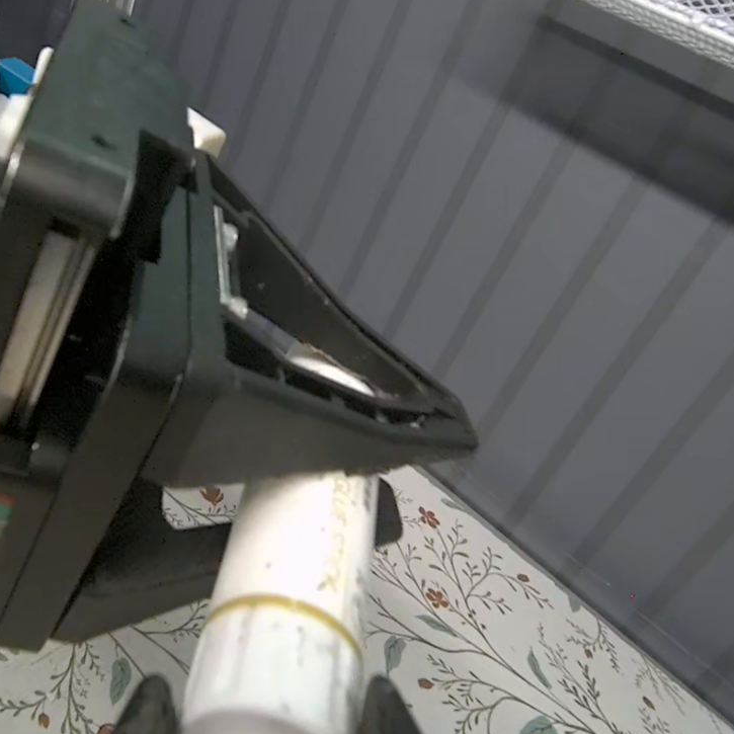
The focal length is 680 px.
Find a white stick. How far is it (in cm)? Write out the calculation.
Pixel: (286, 574)
Edge pixels: (201, 636), (362, 654)
Size in pixels = √((362 - 201)² + (654 - 636)²) = 162 px
Real size ≈ 2.4 cm
Depth = focal length × real size / size in pixels = 680 × 2.4 / 162 = 10.1 cm
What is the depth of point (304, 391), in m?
0.11
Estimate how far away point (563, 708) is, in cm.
42.9
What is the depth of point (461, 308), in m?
0.58
